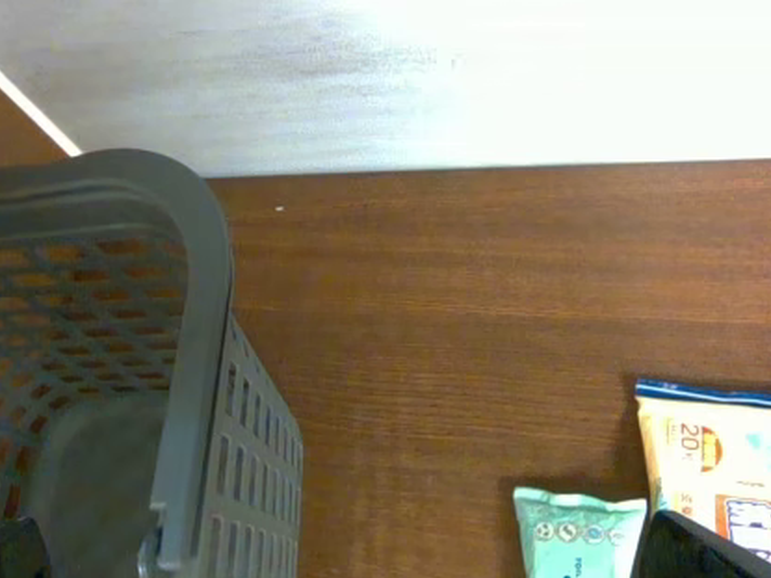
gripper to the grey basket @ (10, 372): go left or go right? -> left
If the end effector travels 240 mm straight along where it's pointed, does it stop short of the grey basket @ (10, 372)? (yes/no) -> yes
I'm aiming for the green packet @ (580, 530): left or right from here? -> right
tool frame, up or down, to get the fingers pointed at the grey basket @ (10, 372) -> down
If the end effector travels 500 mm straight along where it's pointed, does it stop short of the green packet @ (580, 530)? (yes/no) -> no
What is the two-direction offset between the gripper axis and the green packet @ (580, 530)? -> right 153 mm, down 218 mm
